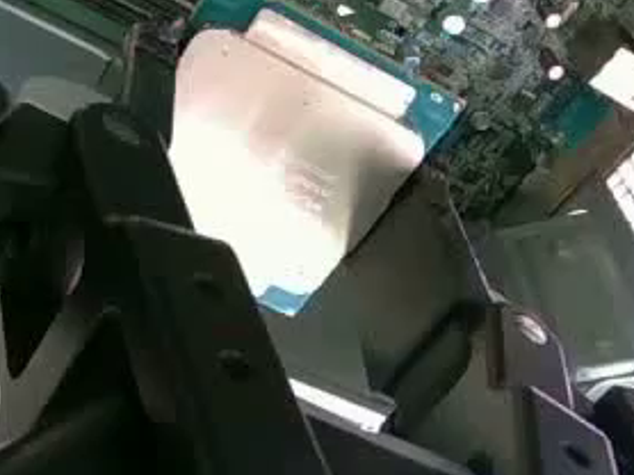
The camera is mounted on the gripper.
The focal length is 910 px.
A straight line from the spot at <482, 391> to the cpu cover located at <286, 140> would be 6 cm long.
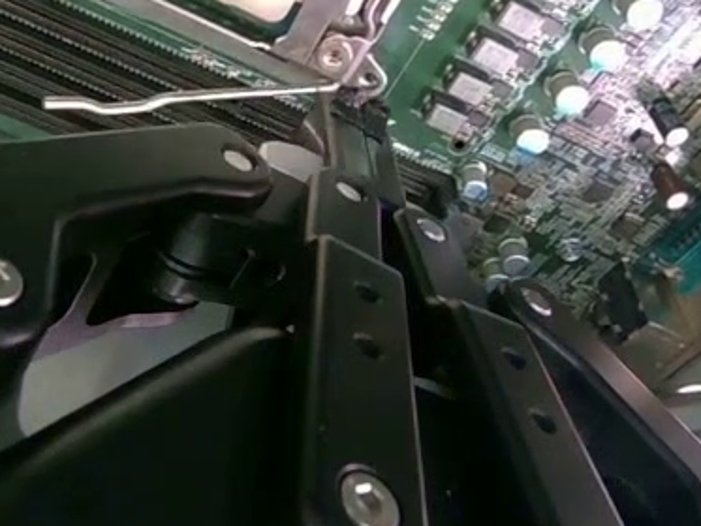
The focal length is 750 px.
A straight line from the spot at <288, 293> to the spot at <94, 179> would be 3 cm long.
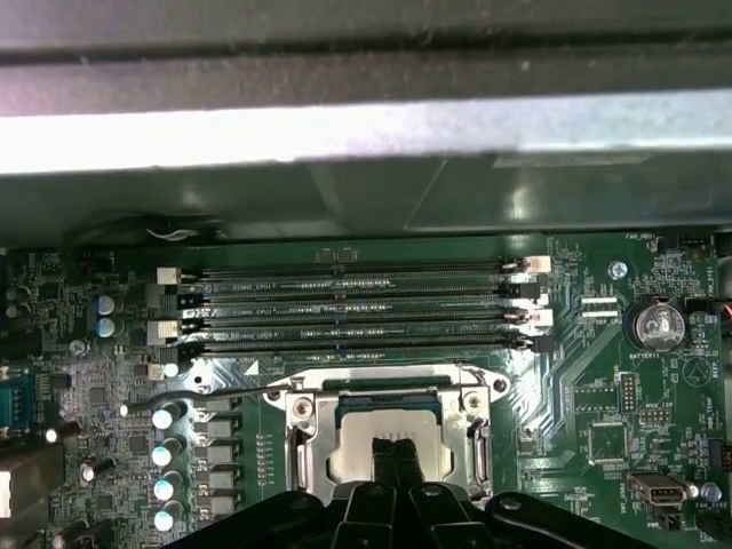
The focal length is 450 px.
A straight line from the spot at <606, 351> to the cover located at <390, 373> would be 9 cm long.
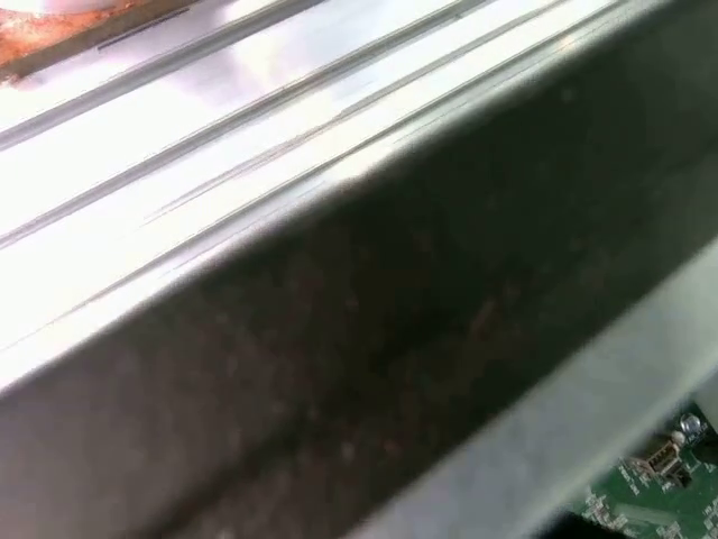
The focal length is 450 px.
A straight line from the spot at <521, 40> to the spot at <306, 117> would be 12 cm long.
